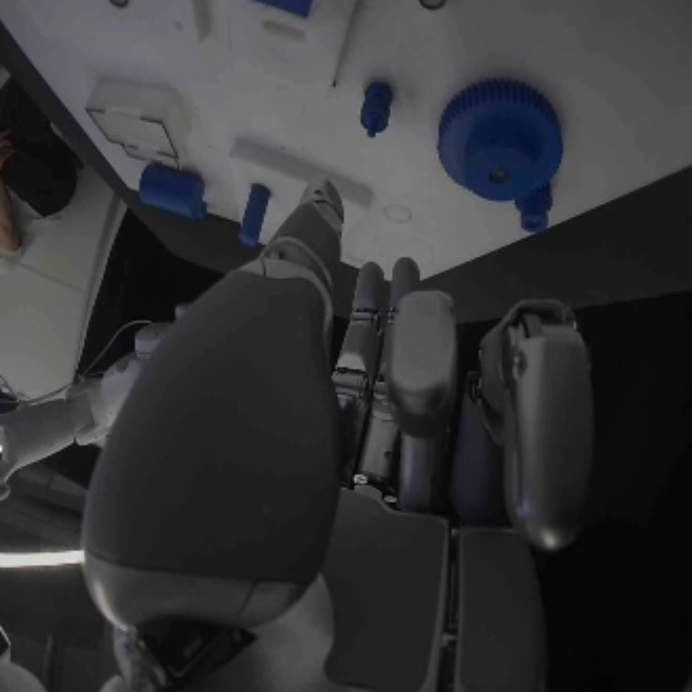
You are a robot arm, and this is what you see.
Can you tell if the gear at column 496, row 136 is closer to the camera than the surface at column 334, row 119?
Yes
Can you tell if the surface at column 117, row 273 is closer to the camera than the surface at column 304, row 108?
No
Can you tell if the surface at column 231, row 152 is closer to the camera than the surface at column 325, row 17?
No
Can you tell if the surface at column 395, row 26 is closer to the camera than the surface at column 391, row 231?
Yes
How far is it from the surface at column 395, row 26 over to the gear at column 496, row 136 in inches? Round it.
About 2 inches
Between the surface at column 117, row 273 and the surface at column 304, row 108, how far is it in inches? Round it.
About 53 inches
